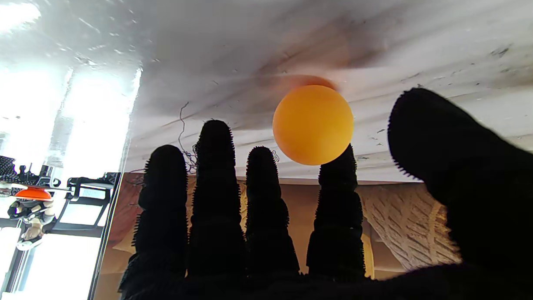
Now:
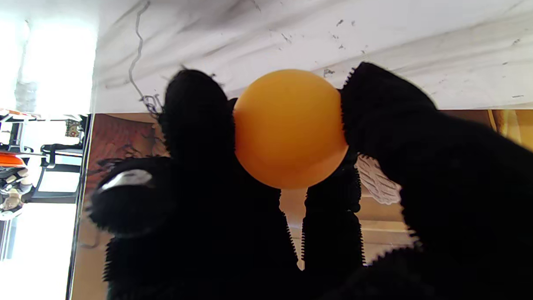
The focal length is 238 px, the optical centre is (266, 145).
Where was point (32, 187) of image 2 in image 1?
[54, 217]
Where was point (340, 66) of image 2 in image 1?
[376, 155]
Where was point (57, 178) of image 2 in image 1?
[79, 210]
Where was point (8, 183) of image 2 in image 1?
[33, 212]
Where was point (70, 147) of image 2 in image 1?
[95, 181]
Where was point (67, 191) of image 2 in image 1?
[87, 224]
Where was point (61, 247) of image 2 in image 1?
[72, 282]
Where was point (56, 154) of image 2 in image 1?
[81, 187]
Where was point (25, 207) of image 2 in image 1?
[45, 238]
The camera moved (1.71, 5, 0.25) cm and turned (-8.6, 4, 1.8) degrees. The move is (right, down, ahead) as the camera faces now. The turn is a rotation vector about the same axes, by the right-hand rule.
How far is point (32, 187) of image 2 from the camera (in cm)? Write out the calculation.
Match in image 1: (54, 217)
Lens distortion: small
Without the rotation = (54, 217) rotated by (8.6, -4, -1.8) degrees = (33, 190)
Parallax in y = 190 − 187 = 3 px, too small to triangulate
Depth by eye ≈ 273.0 cm
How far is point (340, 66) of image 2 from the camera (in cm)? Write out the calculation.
Match in image 1: (376, 155)
Lens distortion: small
Without the rotation = (376, 155) rotated by (8.6, -4, -1.8) degrees = (357, 116)
Parallax in y = 116 − 66 = 50 px
Pixels from centre = 116 − 145 = -29 px
Depth = (focal length × move down − pixels from centre × move ahead) ÷ parallax = (238 × 5 − (-29) × 0.25) ÷ 50 = (1190 − (-7.25)) ÷ 50 = 1197.25 ÷ 50 = 23.9 cm
